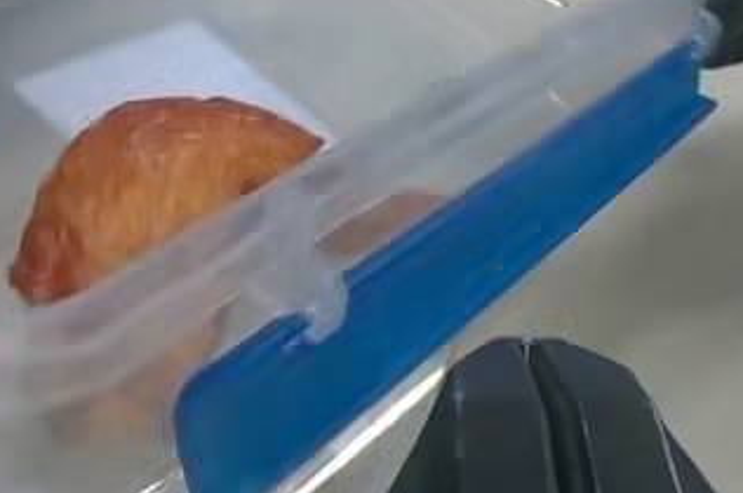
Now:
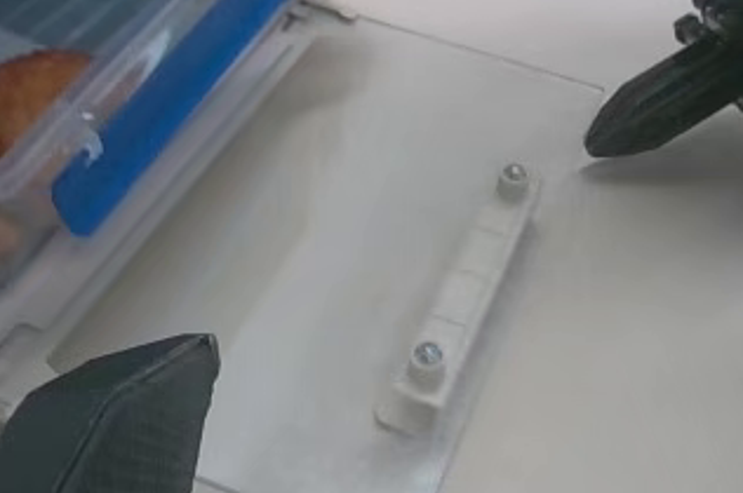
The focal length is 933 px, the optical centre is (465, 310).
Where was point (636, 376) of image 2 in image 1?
hidden
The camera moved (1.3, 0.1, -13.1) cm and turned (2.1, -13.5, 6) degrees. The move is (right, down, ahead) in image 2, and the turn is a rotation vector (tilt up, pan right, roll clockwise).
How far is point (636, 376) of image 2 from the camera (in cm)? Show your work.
Match in image 1: hidden, so can't triangulate
Depth ≈ 33.5 cm
